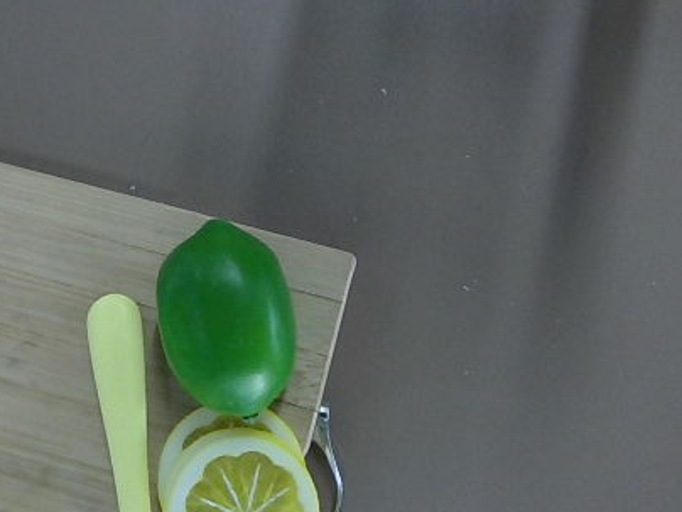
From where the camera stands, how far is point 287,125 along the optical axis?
33.9 cm

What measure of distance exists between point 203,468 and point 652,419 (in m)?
0.185

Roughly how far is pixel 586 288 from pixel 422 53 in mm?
123

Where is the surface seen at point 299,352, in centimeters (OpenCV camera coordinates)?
(-1.7, 3.9, 31.6)

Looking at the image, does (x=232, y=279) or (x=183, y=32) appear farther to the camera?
(x=183, y=32)

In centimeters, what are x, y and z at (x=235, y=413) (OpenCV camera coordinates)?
(-3.8, 5.7, 28.2)

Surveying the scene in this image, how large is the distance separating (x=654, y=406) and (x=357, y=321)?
12.7 centimetres

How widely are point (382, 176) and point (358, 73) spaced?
47mm

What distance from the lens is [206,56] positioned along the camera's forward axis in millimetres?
341

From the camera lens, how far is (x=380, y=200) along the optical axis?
1.108ft

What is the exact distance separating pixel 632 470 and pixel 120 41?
285 millimetres

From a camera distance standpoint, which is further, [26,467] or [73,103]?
[73,103]

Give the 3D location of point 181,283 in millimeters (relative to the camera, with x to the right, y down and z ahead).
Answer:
(-57, 10, 275)

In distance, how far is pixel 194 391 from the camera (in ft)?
0.912

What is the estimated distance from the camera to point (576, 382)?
0.334 meters

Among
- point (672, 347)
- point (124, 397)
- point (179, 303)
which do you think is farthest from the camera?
point (672, 347)

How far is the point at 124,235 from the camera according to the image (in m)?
0.318

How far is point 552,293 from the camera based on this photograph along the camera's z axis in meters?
0.336

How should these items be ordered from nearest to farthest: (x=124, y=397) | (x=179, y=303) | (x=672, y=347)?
(x=179, y=303)
(x=124, y=397)
(x=672, y=347)

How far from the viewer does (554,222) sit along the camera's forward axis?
33.8 centimetres

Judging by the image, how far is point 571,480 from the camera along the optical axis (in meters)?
0.331

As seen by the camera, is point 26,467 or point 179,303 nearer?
point 179,303

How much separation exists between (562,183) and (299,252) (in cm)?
11.7
